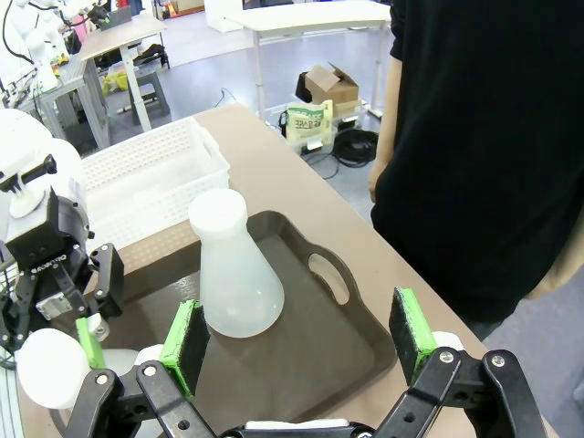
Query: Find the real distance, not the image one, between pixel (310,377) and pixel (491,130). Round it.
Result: Approx. 34 cm
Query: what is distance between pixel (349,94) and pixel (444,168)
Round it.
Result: Approx. 177 cm
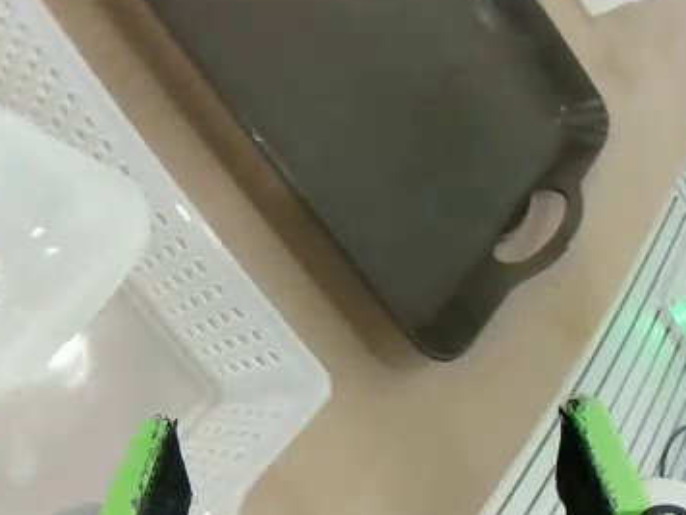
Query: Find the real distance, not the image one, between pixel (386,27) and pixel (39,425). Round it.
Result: Approx. 31 cm
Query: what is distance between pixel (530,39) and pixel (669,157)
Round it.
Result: Approx. 21 cm
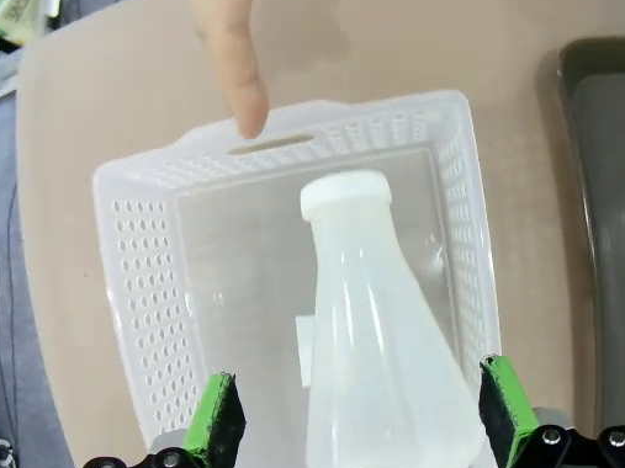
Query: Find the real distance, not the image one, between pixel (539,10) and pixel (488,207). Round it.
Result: Approx. 15 cm
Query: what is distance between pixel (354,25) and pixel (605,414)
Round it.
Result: Approx. 33 cm
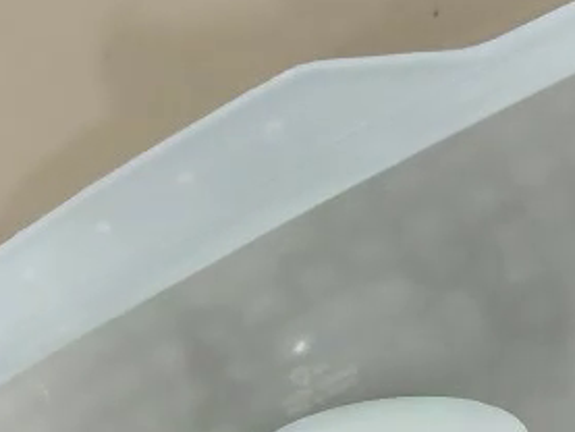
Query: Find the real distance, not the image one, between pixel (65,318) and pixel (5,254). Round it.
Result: Approx. 1 cm
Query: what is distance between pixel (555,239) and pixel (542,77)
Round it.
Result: Approx. 8 cm
